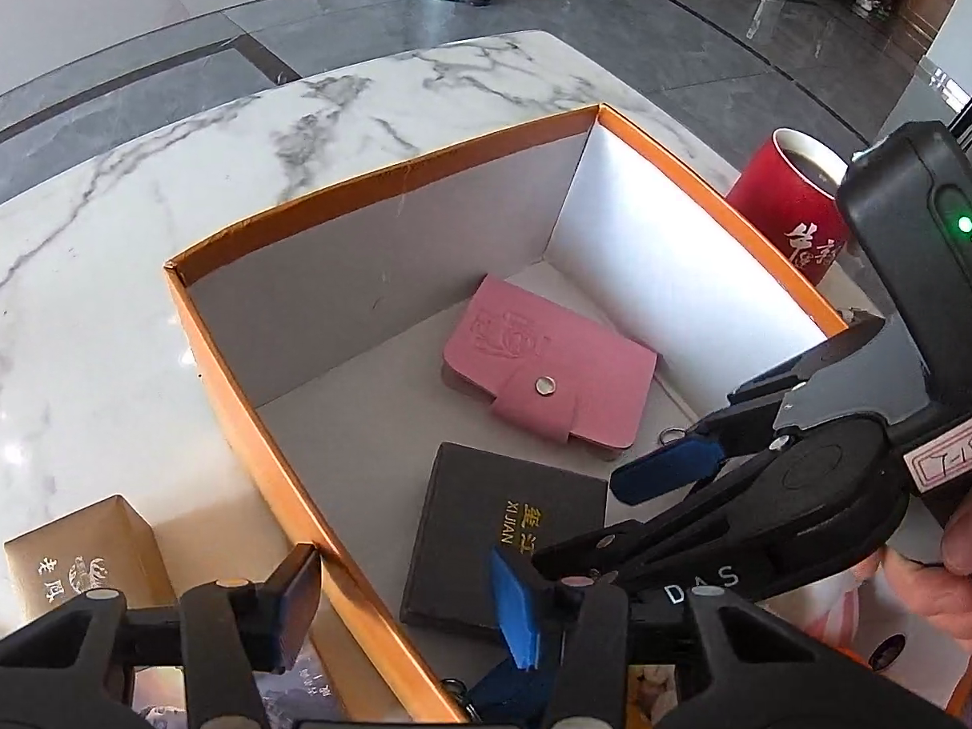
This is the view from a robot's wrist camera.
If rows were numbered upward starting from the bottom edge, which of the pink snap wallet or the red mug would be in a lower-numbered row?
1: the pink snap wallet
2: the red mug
1

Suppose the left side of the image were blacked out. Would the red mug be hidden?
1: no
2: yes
1

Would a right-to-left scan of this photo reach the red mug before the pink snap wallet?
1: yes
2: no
1

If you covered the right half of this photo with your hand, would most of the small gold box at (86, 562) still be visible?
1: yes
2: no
1

